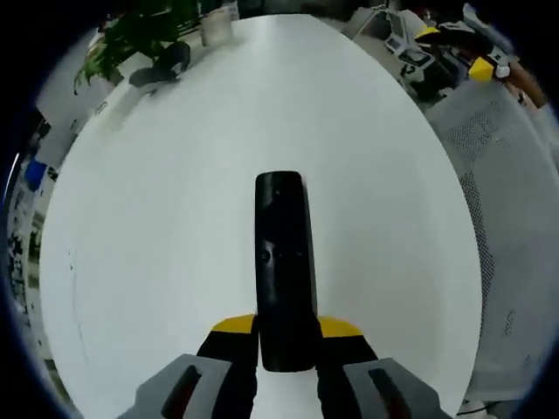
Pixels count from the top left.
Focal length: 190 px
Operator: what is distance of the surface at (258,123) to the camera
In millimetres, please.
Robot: about 197 mm
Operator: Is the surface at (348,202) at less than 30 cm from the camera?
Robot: yes
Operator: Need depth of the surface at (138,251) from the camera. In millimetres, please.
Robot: about 156 mm
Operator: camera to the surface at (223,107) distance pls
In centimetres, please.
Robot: about 21.2 cm
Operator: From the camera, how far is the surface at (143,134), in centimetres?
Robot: about 21.3 cm
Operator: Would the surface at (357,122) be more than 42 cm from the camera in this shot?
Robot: no
